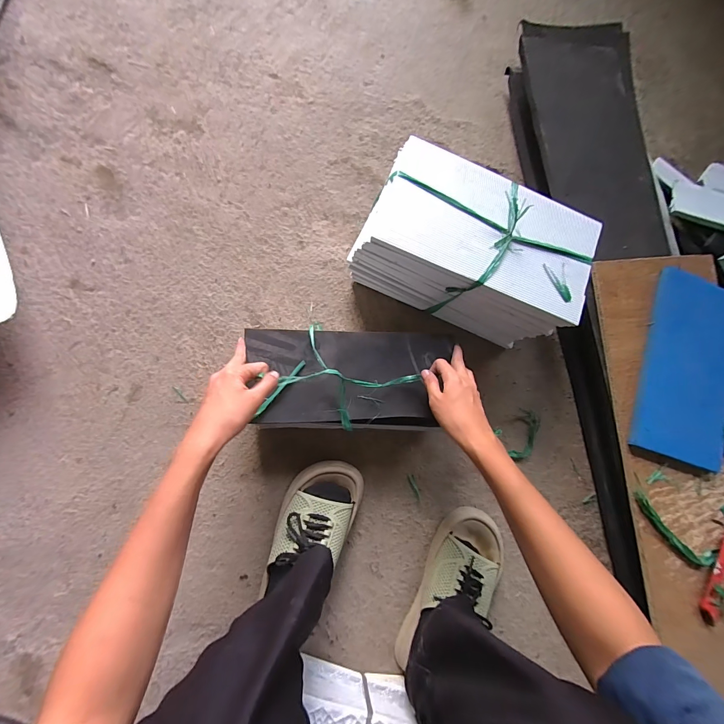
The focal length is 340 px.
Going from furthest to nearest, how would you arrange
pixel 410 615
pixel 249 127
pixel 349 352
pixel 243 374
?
pixel 249 127
pixel 410 615
pixel 349 352
pixel 243 374

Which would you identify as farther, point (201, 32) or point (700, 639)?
point (201, 32)

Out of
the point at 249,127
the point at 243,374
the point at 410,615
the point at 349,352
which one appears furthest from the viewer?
the point at 249,127

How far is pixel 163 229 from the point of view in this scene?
535 millimetres

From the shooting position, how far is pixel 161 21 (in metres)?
0.571

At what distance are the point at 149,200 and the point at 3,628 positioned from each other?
63.4 cm

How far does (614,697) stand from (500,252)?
1.375 feet

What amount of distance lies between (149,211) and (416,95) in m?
0.495

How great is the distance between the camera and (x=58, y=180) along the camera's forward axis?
528 millimetres

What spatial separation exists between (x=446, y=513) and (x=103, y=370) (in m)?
0.565

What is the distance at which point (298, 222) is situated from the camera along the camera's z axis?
561 millimetres

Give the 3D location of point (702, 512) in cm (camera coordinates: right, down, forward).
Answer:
(51.3, 22.7, 51.8)

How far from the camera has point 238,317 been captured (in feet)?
1.761

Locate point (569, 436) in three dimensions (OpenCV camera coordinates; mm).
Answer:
(345, 125, 571)

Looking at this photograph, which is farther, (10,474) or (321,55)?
(321,55)

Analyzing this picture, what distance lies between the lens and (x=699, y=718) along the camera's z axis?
0.206m

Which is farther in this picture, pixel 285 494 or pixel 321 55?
pixel 321 55

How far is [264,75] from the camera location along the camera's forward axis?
0.583m

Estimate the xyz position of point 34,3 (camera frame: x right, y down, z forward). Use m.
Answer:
(-0.521, -0.570, 0.545)

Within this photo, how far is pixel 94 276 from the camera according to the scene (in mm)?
520

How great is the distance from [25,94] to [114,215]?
0.780 feet

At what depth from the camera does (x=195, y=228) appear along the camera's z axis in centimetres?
54.2

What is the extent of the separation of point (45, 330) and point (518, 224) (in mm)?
680
